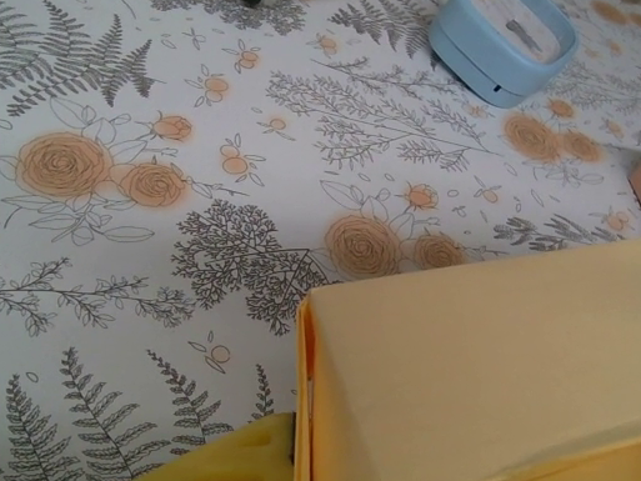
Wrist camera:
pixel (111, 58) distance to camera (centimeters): 27.0
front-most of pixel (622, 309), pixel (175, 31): pixel (622, 309)
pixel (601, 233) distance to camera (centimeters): 30.5
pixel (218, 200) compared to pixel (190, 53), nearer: pixel (218, 200)
